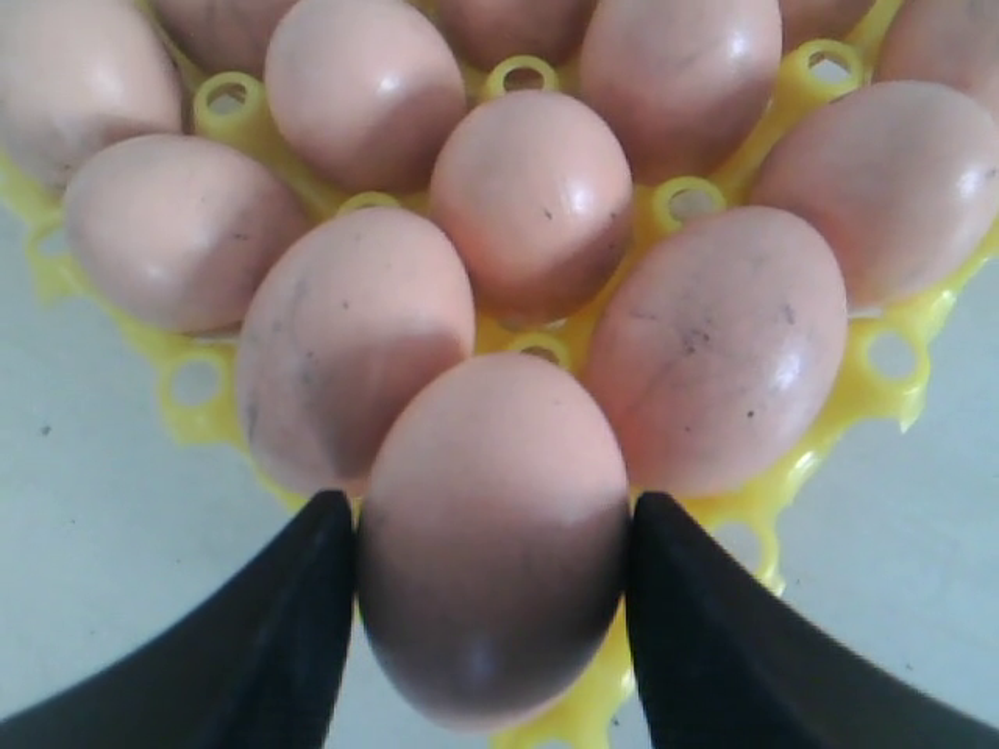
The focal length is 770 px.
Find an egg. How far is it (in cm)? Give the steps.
Position in the image: (490, 607)
Endpoints: (359, 524), (622, 558)
Size in the image = sqrt((622 - 359)^2 + (558 - 524)^2) = 265 px
Physical size ≈ 3.8 cm
Distance from the camera = focal length * physical size / size in the image = 770 * 3.8 / 265 = 11.0 cm
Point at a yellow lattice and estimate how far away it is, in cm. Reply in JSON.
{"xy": [874, 384], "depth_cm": 15.1}
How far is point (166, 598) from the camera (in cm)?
19.1
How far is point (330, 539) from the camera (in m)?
0.101
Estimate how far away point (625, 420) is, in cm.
14.0
